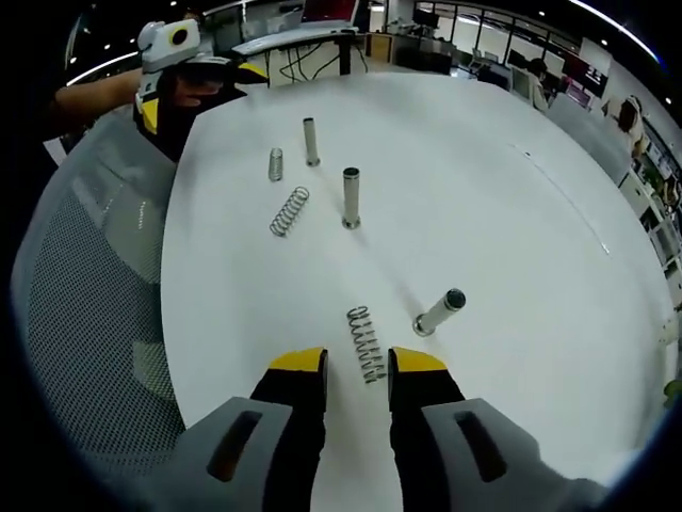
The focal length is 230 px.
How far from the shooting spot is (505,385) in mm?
119

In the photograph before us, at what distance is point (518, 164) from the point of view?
274mm

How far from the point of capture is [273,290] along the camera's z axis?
16.5 centimetres

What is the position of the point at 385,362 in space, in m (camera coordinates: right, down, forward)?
(0.023, 0.073, 0.137)

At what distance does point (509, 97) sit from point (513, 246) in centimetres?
87.0

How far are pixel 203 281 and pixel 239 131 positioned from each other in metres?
0.279

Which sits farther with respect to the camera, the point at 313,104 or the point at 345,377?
the point at 313,104

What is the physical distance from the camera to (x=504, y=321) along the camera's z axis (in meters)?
0.147

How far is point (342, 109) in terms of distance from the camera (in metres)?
0.343

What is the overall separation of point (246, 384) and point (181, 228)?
181 millimetres

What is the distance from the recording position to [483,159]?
0.268 meters

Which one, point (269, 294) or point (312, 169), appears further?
point (312, 169)

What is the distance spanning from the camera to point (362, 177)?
0.235m

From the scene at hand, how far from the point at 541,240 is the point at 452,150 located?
0.171 meters

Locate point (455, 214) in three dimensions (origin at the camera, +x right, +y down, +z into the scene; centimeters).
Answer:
(10.5, -3.7, 20.7)

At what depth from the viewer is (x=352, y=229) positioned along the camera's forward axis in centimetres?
19.6

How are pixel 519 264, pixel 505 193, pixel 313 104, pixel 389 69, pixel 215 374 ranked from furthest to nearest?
1. pixel 389 69
2. pixel 313 104
3. pixel 505 193
4. pixel 519 264
5. pixel 215 374

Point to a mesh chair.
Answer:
(84, 266)
